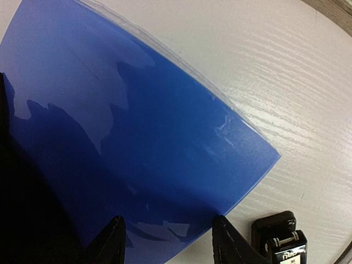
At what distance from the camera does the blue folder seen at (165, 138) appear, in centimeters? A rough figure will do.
11 centimeters.
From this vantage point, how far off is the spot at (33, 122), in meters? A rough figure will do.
0.12 meters.
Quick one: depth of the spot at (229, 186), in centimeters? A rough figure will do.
11 centimeters.
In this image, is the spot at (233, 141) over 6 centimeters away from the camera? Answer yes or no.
Yes.
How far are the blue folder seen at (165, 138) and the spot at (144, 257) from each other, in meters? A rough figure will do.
0.10 meters.
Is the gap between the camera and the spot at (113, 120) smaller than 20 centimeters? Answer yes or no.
Yes.
